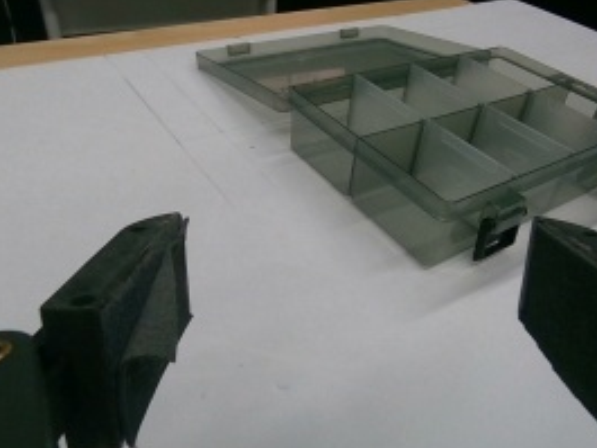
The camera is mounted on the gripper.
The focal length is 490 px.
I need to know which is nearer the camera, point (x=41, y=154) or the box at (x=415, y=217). The box at (x=415, y=217)
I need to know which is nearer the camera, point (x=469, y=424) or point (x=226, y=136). Point (x=469, y=424)
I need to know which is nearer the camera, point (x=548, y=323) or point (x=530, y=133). Point (x=548, y=323)
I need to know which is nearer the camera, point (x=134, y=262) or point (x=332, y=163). Point (x=134, y=262)
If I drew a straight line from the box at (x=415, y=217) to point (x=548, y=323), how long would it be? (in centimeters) Approx. 14.8 cm
